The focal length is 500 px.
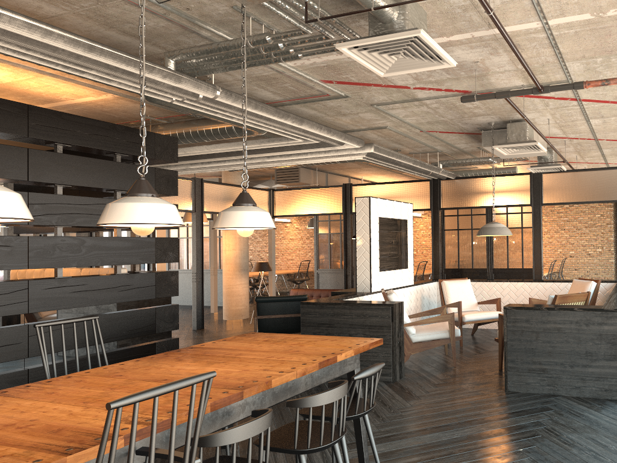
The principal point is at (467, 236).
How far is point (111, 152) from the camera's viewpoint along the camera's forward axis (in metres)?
5.14

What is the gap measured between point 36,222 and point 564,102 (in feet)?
17.7

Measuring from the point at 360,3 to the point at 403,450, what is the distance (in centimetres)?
295

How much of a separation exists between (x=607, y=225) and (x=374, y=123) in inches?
325

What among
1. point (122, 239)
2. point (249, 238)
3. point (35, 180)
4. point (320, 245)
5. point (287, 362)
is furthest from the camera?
point (249, 238)

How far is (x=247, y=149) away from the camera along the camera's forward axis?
6.45 meters

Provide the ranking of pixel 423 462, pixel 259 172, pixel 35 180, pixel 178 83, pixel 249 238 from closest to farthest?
pixel 423 462 < pixel 178 83 < pixel 35 180 < pixel 259 172 < pixel 249 238

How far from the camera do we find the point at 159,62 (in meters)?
4.45

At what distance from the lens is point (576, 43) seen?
4.18 metres

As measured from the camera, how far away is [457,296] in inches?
304

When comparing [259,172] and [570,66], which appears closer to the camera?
[570,66]

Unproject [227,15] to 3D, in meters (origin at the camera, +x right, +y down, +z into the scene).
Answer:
(-1.71, -1.57, 3.57)

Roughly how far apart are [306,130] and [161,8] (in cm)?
218

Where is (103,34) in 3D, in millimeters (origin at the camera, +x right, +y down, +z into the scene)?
(-2787, -1549, 3836)

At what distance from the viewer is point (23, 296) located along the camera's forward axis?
4342mm

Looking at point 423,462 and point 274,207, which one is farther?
point 274,207

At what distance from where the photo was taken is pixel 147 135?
18.0ft

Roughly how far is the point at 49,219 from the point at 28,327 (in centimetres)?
96

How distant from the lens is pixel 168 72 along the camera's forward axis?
3737 mm

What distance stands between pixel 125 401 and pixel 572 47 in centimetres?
400

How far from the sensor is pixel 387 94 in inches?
216

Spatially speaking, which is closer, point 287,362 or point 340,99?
point 287,362

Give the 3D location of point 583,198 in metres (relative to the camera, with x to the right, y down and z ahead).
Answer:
(2.03, -0.68, 8.79)
